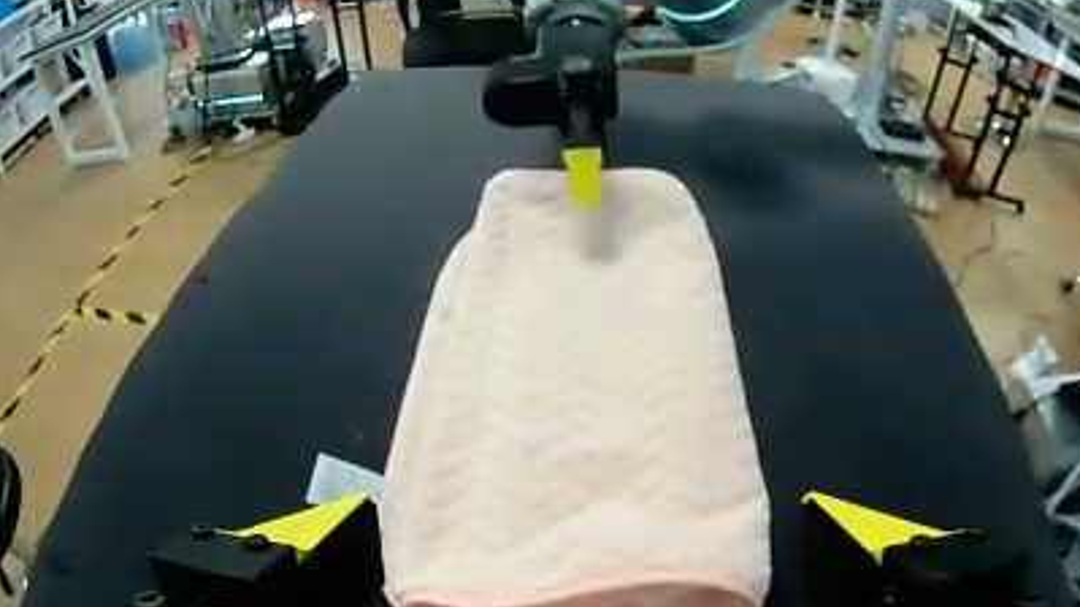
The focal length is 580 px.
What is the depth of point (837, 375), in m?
0.36
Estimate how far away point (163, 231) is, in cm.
162.9
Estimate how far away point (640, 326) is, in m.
0.35
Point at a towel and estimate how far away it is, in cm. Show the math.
Location: (575, 405)
Edge pixels: (397, 429), (745, 397)
Span in the image = sqrt((745 - 397)**2 + (429 - 397)**2) = 349 px
Actual span ~ 19.9 cm
Distance from the camera = focal length * actual span / span in the image = 580 * 19.9 / 349 = 33.1 cm
